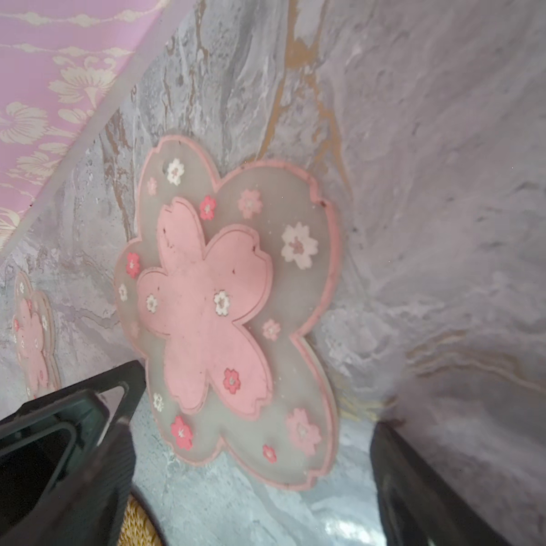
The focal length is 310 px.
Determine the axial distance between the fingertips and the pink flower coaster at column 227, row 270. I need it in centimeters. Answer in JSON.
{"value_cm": 5.5}
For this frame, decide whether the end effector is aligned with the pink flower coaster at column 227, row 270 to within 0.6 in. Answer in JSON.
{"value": false}
